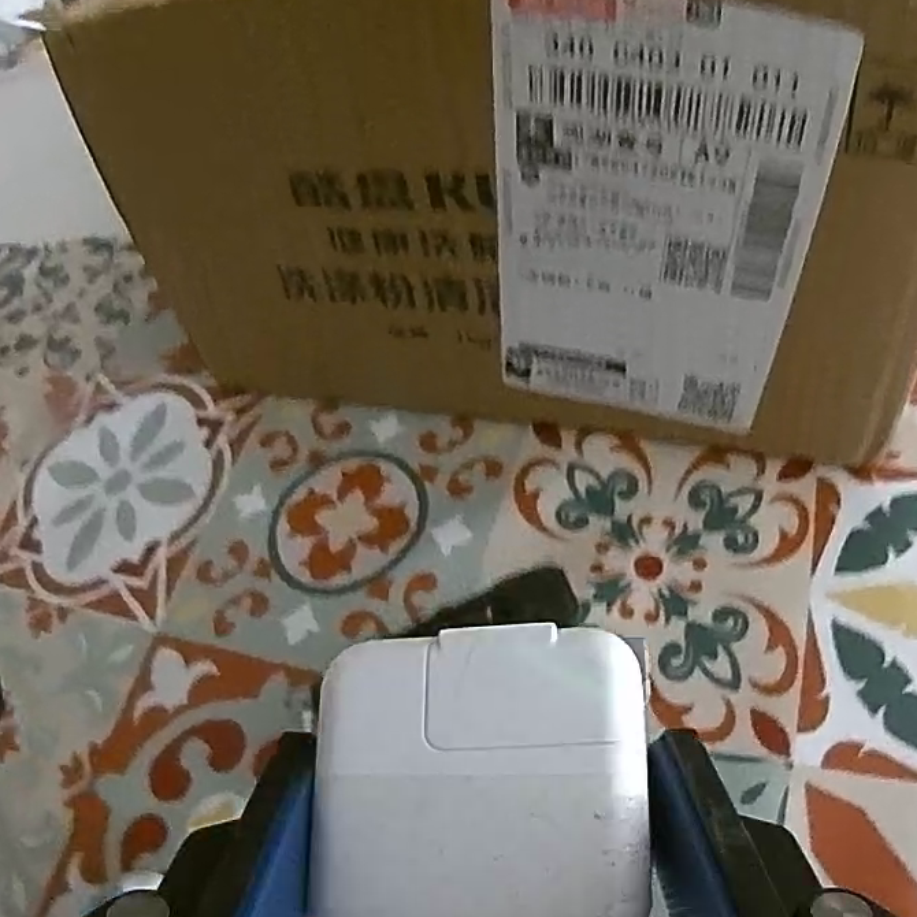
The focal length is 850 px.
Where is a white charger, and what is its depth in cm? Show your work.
Position in the image: (485, 757)
Opposite edges: (315, 793), (646, 793)
Size in the image = 646 - 315 = 331 px
Real size ~ 3.9 cm
Distance from the camera = focal length * real size / size in the image = 850 * 3.9 / 331 = 10.0 cm
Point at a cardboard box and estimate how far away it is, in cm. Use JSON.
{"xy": [279, 84], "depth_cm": 17.4}
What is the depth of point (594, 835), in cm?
9.2
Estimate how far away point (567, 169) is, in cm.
17.8
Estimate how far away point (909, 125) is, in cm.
14.2
